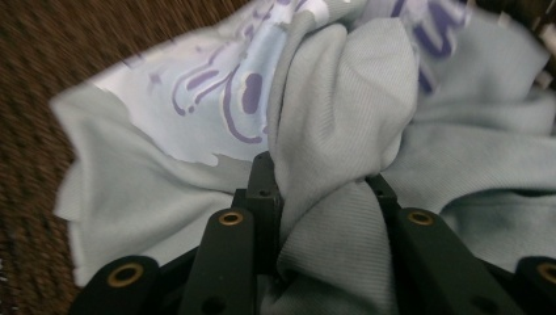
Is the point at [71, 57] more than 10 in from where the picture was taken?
no

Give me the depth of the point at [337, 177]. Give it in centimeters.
The point at [337, 177] sits about 7.2 cm away.

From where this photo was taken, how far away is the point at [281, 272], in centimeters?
It's 7.7 cm away.

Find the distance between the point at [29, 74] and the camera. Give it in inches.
Close to 6.8 in.

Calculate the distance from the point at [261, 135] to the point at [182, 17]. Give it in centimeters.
They're about 11.4 cm apart.

